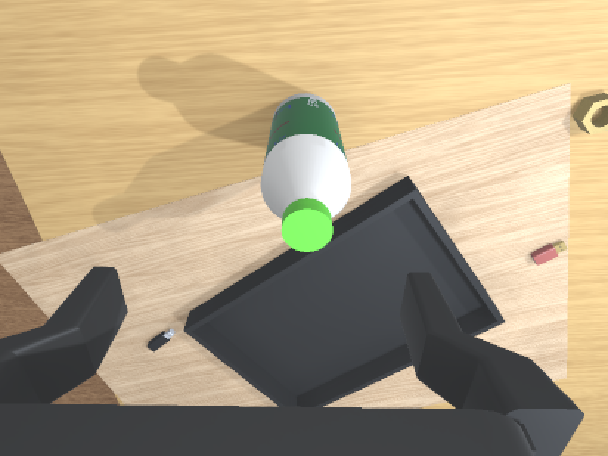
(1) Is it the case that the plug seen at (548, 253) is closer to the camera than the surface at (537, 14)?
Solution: no
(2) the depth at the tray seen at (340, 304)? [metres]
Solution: 0.521 m
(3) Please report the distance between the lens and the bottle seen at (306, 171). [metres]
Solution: 0.259 m
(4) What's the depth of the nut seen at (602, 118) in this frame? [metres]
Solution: 0.391 m
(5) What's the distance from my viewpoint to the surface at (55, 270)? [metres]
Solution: 0.493 m
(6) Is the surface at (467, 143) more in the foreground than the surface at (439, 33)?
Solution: no
